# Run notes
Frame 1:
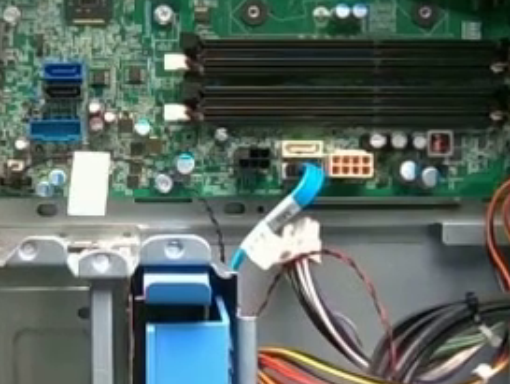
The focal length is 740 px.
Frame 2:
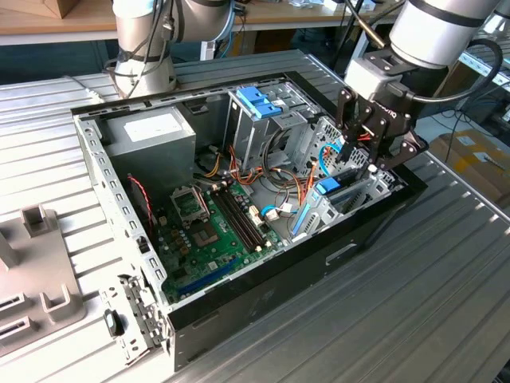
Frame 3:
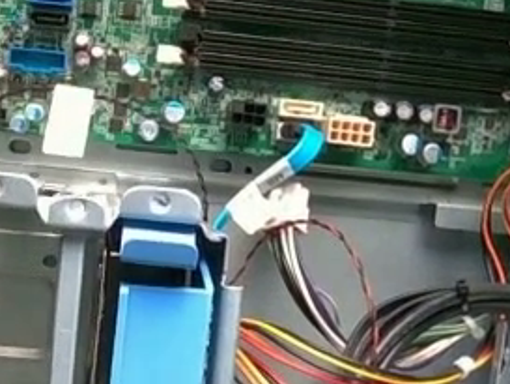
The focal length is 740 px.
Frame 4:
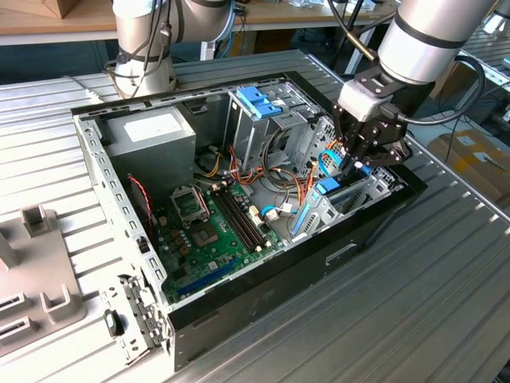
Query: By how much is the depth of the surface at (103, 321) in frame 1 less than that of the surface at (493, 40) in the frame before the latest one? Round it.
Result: 14 cm
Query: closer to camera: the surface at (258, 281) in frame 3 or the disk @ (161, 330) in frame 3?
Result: The disk @ (161, 330) in frame 3
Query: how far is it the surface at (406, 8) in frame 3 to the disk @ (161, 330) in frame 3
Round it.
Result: 20 cm
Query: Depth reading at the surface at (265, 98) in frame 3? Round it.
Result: 30 cm
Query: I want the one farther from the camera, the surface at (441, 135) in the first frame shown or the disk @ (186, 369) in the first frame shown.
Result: The surface at (441, 135) in the first frame shown
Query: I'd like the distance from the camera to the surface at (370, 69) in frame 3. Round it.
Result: 31 cm
